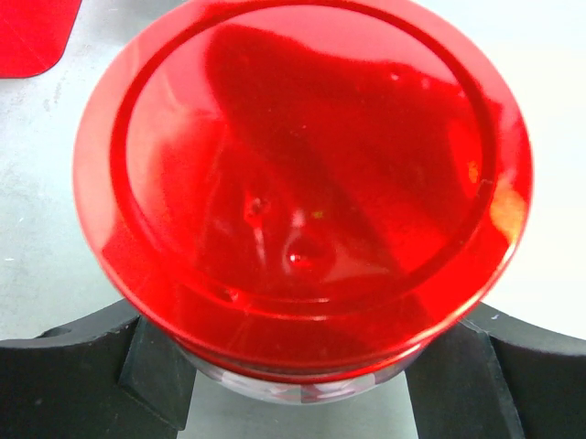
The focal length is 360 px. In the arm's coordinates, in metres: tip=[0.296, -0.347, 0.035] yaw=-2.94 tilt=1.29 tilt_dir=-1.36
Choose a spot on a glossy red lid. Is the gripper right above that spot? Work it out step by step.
Glossy red lid: pixel (304, 174)
Where the gripper would land: (299, 266)
Gap right in the picture ≈ 0.007 m
Gap up in the picture ≈ -0.017 m (measured in the arm's xy plane; from this camera angle, the point appears above the landing spot)
Picture right, in the arm's axes = (cos(yaw), sin(yaw)) = (cos(-2.94), sin(-2.94)) = (-0.980, -0.200)
Picture up, in the arm's axes = (-sin(yaw), cos(yaw)) = (0.200, -0.980)
Move = gap right × picture right + gap up × picture up = 0.007 × (-0.980, -0.200) + (-0.017) × (0.200, -0.980) = (-0.010, 0.015) m
New position = tip + move = (0.296, -0.347) + (-0.010, 0.015) = (0.286, -0.332) m
Distance to move = √((-0.010)² + 0.015²) = 0.018 m
Lined up (within 0.02 m)? 0.018 < 0.02, so yes
